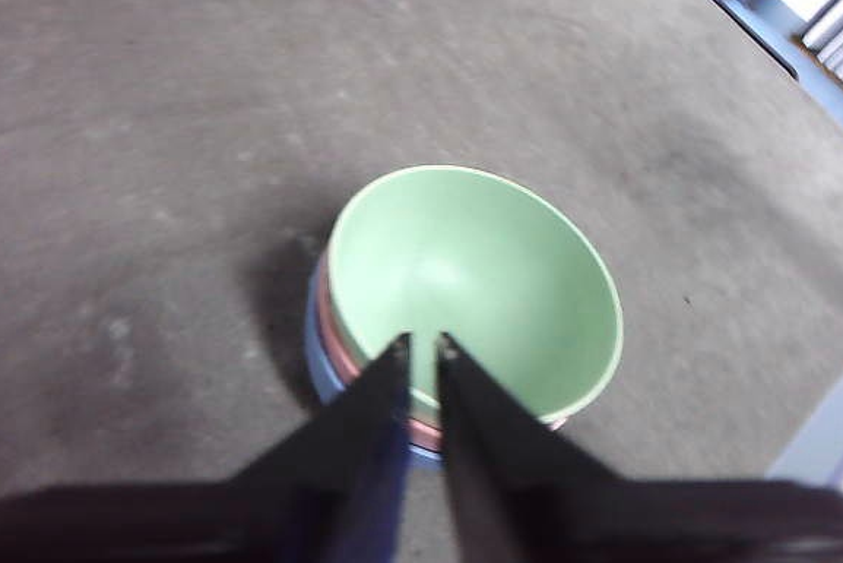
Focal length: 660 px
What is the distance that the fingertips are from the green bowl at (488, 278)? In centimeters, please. 27.3 cm
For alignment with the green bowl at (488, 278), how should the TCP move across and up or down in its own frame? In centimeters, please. right 3.9 cm / down 10.2 cm
